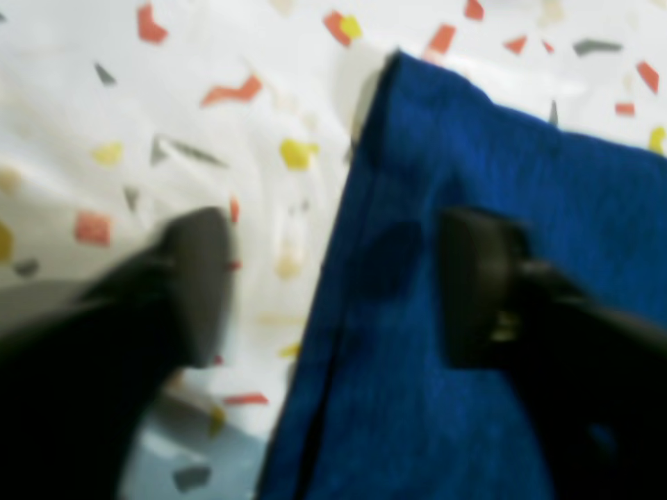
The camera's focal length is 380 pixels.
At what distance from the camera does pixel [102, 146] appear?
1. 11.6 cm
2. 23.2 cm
1
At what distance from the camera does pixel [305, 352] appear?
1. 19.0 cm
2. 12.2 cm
2
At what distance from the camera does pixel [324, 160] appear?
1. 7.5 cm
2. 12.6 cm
2
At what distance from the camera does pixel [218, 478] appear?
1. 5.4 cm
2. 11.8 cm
2
